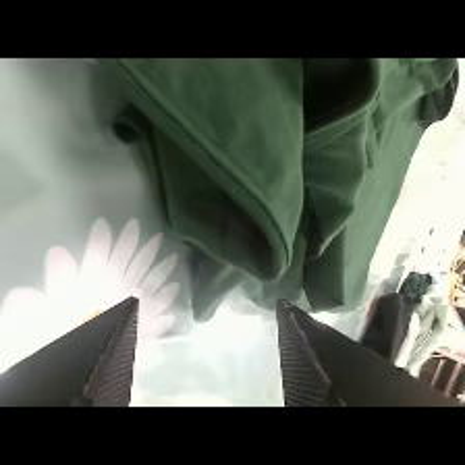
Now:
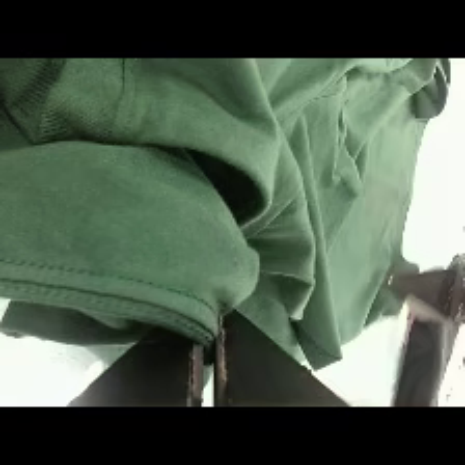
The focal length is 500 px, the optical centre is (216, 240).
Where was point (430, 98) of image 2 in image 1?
[436, 104]
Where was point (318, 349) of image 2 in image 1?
[322, 294]
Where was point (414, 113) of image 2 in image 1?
[420, 114]
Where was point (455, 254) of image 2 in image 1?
[415, 267]
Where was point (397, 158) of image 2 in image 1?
[400, 151]
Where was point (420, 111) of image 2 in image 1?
[425, 113]
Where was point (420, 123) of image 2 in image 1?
[420, 127]
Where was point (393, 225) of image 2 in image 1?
[384, 213]
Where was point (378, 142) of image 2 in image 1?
[392, 128]
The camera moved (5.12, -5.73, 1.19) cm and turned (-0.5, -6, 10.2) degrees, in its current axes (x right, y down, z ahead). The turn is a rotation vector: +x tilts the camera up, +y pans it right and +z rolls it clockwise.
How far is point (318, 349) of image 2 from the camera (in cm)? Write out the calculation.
Match in image 1: (322, 294)
Lens distortion: small
Corrected for the turn = (322, 294) rotated by (0.5, 6, -10.2) degrees = (386, 266)
Disparity in y = 266 − 349 = -83 px
Pixels from centre = 266 − 240 = 26 px
Depth = (focal length × move down − pixels from centre × move ahead) / disparity = (500 × (-5.73) − 26 × 1.19) / (-83) = (-2865 − 30.94) / (-83) = -2895.94 / (-83) = 34.9 cm
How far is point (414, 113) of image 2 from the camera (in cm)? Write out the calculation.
Match in image 1: (420, 114)
Lens distortion: small
Corrected for the turn = (420, 114) rotated by (0.5, 6, -10.2) degrees = (456, 63)
Disparity in y = 63 − 113 = -50 px
Pixels from centre = 63 − 240 = -177 px
Depth = (focal length × move down − pixels from centre × move ahead) / disparity = (500 × (-5.73) − (-177) × 1.19) / (-50) = (-2865 − (-210.63)) / (-50) = -2654.37 / (-50) = 53.1 cm
